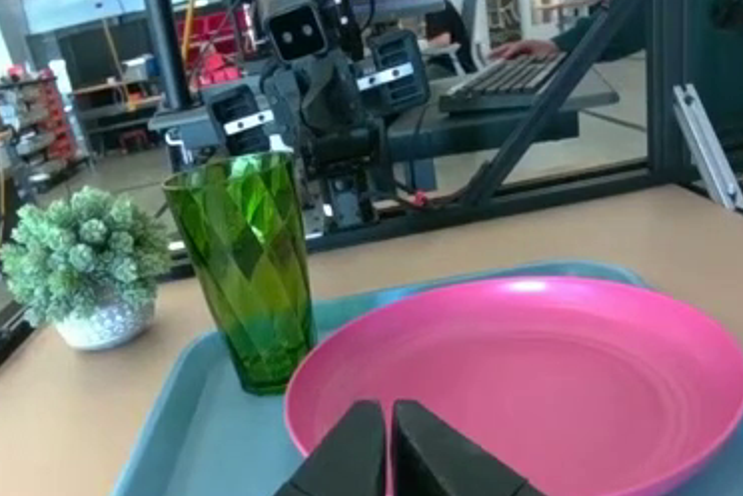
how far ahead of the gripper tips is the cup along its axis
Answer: about 323 mm
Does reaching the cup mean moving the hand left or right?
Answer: left
